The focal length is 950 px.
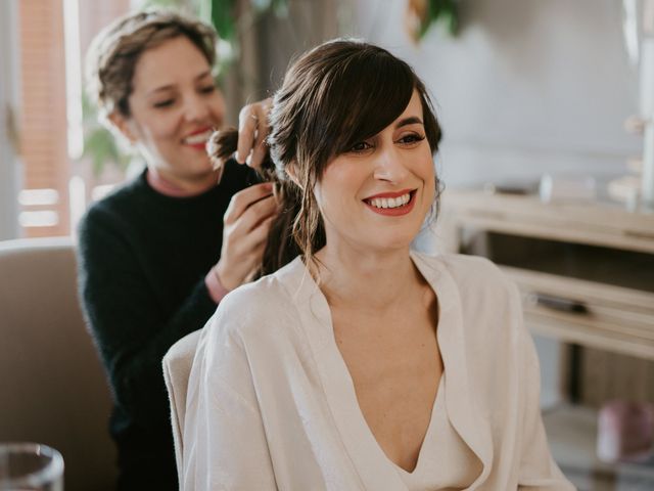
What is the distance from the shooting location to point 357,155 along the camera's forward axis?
4.16 ft

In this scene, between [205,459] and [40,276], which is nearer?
[205,459]

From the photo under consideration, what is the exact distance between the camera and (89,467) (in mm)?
1772

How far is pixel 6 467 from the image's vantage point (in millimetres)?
750

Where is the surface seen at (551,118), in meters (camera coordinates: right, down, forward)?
(0.66, -0.37, 2.80)

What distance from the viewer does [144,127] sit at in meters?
1.76

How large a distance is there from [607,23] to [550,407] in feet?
3.68

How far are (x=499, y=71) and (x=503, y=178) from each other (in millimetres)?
330

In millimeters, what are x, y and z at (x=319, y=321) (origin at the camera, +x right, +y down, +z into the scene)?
(-11, 104, 1306)

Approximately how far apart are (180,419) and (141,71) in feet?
2.38

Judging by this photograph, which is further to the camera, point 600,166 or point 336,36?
point 336,36

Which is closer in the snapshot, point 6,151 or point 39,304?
point 39,304

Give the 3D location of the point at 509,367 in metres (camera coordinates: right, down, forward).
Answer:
(0.26, 0.18, 1.37)

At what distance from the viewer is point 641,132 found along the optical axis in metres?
2.42

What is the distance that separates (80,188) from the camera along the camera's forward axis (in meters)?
3.62

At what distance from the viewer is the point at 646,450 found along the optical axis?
2354 mm

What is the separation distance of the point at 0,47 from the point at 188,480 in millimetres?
2229

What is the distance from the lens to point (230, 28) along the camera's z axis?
3301 millimetres

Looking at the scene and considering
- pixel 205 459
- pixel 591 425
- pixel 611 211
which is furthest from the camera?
pixel 591 425

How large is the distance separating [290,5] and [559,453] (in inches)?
76.8

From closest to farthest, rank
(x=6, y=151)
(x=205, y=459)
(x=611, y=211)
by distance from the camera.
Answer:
(x=205, y=459), (x=611, y=211), (x=6, y=151)

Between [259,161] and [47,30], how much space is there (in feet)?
7.28

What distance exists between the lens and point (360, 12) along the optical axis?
331cm
